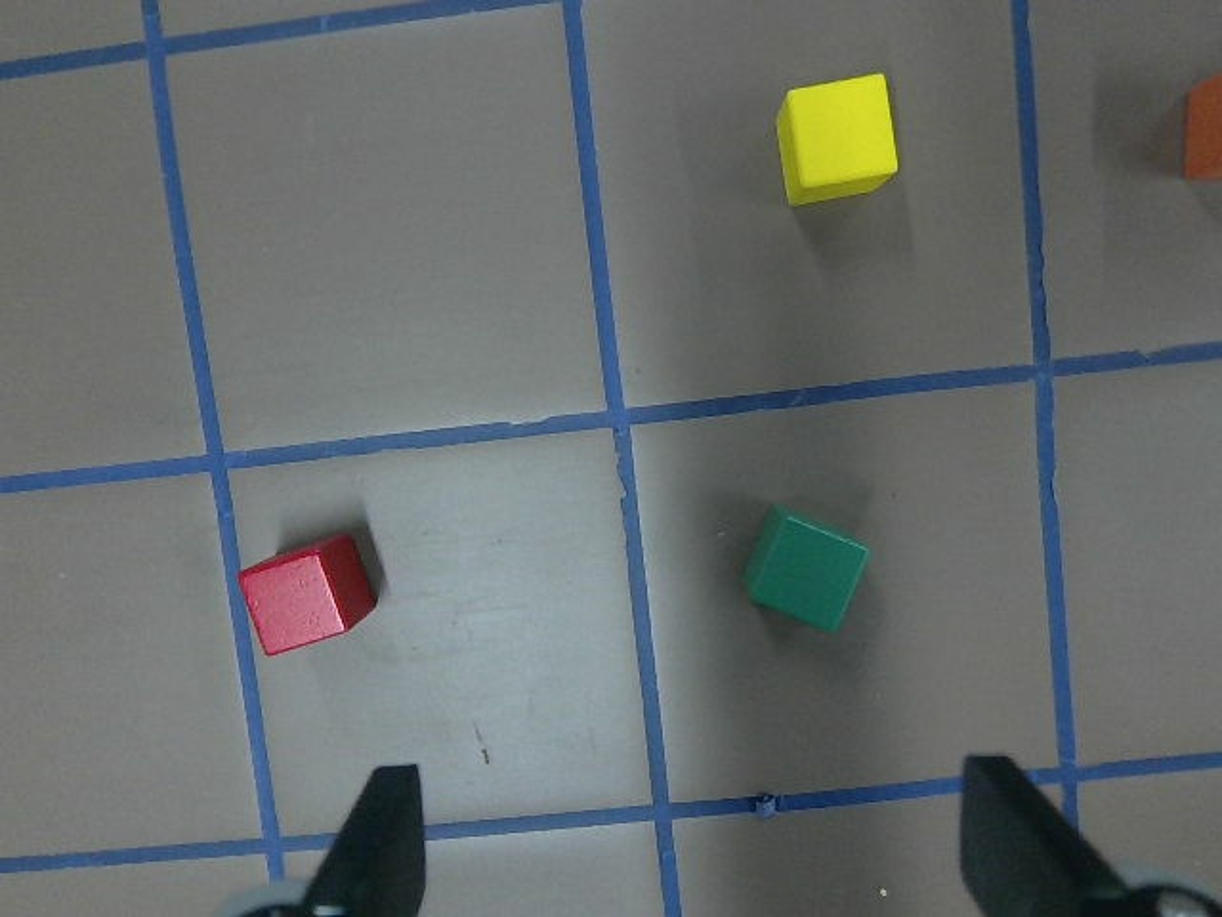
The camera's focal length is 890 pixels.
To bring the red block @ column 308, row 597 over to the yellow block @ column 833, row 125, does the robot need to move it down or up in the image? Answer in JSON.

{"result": "up"}

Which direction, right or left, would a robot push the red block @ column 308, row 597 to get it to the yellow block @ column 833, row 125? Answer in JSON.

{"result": "right"}

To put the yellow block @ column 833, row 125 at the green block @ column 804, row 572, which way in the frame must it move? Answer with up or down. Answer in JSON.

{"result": "down"}

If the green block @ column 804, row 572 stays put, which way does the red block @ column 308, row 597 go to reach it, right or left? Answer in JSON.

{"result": "right"}

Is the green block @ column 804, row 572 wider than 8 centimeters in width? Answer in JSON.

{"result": false}

